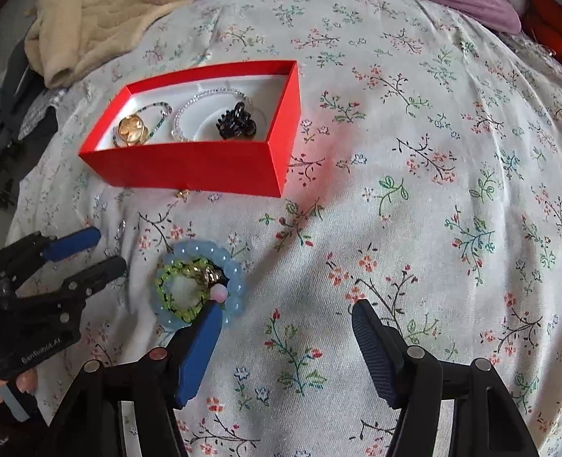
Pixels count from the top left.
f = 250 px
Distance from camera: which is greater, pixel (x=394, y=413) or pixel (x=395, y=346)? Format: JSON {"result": "pixel (x=394, y=413)"}
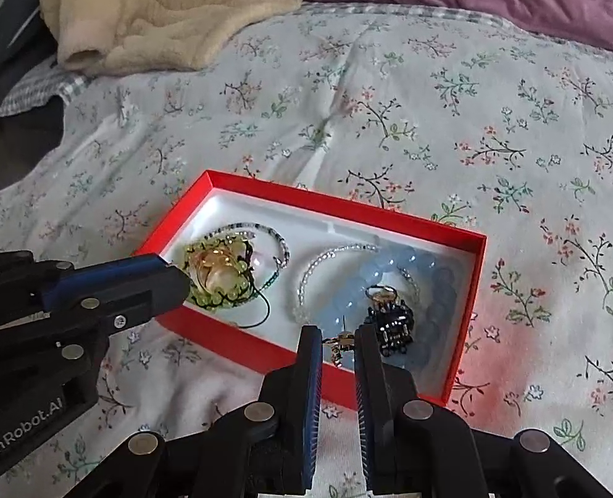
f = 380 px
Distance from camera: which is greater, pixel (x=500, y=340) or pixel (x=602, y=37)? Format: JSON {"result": "pixel (x=602, y=37)"}
